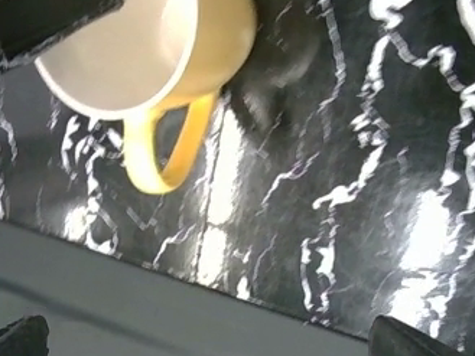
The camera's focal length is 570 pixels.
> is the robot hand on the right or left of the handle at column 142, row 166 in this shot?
right
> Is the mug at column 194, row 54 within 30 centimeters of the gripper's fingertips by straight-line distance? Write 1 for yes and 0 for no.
1
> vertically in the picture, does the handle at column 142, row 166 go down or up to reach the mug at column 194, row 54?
up
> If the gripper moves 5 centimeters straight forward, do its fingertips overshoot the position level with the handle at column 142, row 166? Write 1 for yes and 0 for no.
0
